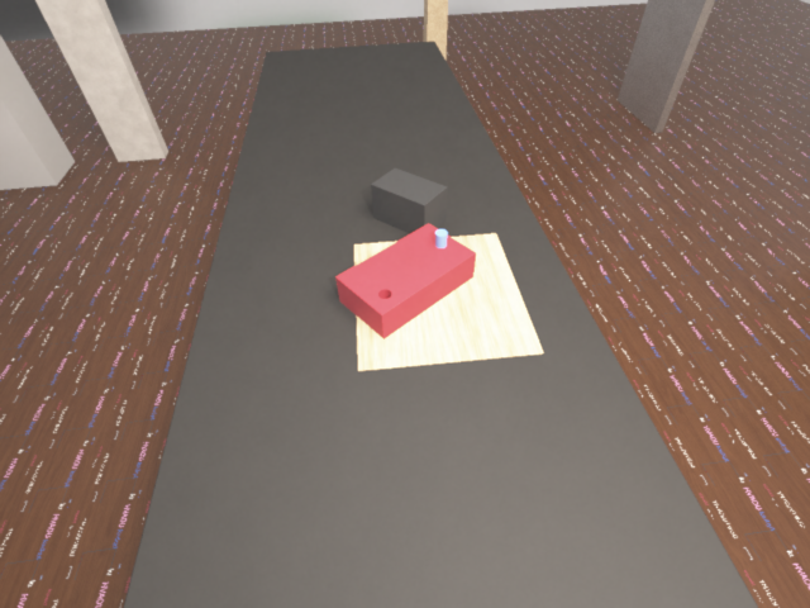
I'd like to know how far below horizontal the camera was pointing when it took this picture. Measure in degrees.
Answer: 46
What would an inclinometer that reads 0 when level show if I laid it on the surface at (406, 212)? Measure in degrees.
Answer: 90
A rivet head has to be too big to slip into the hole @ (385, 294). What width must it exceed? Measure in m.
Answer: 0.018
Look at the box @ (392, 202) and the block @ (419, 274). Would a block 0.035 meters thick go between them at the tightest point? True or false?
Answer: false
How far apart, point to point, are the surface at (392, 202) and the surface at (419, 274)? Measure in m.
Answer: 0.179
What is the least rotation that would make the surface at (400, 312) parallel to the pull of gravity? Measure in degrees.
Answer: 1
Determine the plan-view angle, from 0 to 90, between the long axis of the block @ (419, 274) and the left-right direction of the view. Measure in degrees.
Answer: 42
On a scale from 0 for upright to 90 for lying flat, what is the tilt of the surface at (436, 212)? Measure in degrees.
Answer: 0
